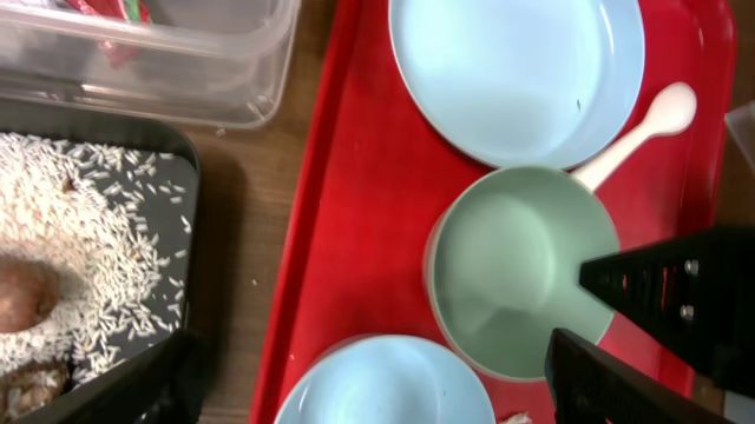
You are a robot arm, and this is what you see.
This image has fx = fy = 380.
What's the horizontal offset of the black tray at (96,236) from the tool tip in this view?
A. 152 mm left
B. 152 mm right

A

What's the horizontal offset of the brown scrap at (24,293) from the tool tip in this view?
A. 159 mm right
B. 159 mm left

B

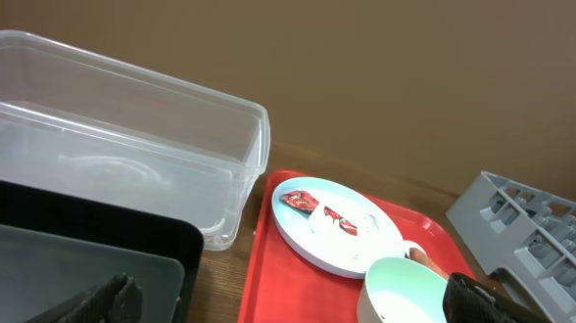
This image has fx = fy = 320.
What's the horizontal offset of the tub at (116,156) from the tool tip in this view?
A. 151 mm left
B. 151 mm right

A

